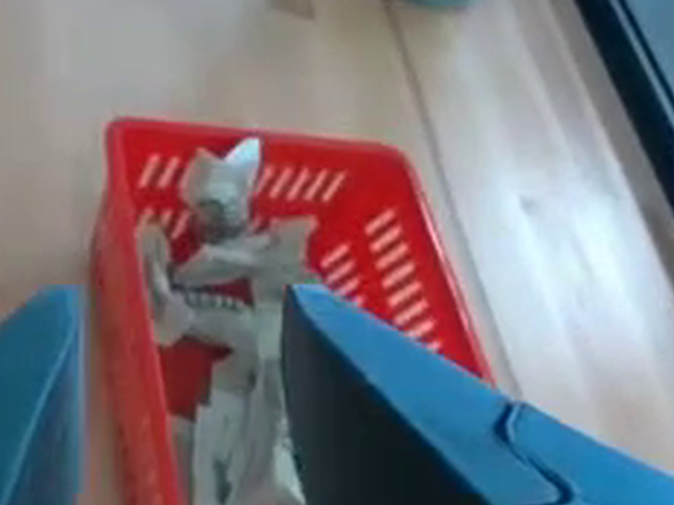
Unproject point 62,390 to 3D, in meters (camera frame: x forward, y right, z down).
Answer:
(0.082, -0.024, 0.012)

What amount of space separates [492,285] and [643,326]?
7.6cm

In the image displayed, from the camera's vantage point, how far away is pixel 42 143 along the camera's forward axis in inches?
13.01

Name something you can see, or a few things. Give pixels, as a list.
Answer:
- basket [172,332]

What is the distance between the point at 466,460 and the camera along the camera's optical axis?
7.1 cm

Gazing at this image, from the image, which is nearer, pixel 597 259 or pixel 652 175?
pixel 597 259

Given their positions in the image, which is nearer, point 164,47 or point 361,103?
point 164,47

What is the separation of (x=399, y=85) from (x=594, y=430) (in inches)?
6.64

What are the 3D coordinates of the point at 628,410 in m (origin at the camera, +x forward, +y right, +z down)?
(0.416, 0.111, 0.061)

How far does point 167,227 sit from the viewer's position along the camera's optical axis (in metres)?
0.322

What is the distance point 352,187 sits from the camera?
0.340 metres

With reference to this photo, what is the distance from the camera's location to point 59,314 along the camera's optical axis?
0.308ft

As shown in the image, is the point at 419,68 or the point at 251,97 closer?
the point at 251,97

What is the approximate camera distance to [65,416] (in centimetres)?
8.6

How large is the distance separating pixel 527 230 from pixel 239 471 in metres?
0.210

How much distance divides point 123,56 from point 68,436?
307mm

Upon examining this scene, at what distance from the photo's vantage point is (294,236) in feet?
1.107

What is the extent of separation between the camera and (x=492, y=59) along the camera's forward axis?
1.655 ft
